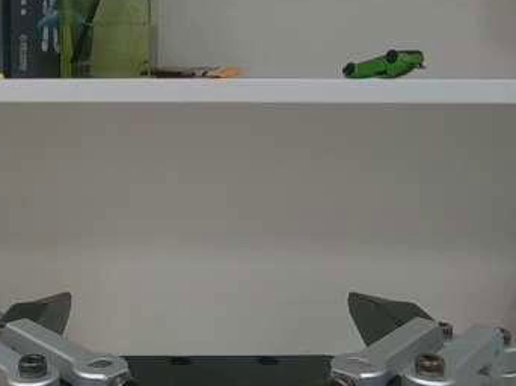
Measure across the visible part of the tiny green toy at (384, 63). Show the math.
Physical size ≈ 7.7 cm
Edges: (345, 66), (422, 62)
Size in pixels = √((422 - 345)² + (66 - 62)²) = 77 px
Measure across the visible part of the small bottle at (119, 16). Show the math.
Physical size ≈ 9.2 cm
Edges: (61, 16), (156, 16)
Size in pixels = 156 - 61 = 95 px
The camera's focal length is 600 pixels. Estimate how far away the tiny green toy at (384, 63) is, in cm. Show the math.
Distance from the camera = focal length · physical size / size in pixels = 600 · 7.7 / 77 = 60.0 cm
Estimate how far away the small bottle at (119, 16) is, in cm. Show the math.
Distance from the camera = focal length · physical size / size in pixels = 600 · 9.2 / 95 = 58.1 cm
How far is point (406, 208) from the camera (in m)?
0.71
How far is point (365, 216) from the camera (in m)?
0.72
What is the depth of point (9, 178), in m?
0.73
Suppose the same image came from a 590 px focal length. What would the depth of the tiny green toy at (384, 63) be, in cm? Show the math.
Distance from the camera = focal length · physical size / size in pixels = 590 · 7.7 / 77 = 59.0 cm
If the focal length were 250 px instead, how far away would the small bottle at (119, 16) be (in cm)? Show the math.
Distance from the camera = focal length · physical size / size in pixels = 250 · 9.2 / 95 = 24.2 cm
